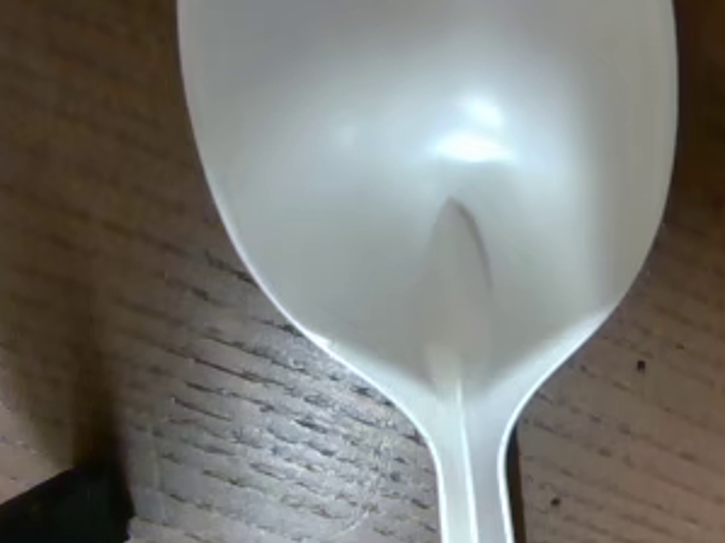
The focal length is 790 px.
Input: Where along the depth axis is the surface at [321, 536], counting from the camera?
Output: Roughly 10.5 centimetres from the viewpoint.
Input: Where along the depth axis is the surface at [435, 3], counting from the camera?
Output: Roughly 6.7 centimetres from the viewpoint.
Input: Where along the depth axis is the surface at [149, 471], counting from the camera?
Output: Roughly 10.1 centimetres from the viewpoint.
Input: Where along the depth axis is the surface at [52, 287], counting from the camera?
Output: Roughly 8.7 centimetres from the viewpoint.
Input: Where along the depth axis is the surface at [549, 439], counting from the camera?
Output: Roughly 9.4 centimetres from the viewpoint.
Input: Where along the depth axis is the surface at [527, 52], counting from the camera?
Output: Roughly 6.6 centimetres from the viewpoint.
